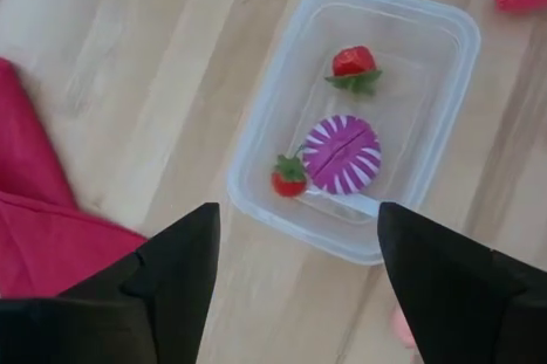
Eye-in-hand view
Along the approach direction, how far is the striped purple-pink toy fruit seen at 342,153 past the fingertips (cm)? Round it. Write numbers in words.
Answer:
fourteen centimetres
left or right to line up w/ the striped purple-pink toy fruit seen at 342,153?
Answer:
right
